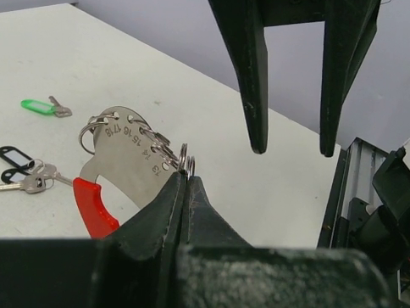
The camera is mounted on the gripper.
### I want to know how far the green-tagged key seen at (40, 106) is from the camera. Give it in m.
0.459 metres

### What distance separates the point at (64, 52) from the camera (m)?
0.599 metres

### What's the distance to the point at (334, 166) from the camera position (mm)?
592 millimetres

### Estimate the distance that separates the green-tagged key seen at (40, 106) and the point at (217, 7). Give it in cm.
40.1 centimetres

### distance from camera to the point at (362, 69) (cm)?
62.4 centimetres

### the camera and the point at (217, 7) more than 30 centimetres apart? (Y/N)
N

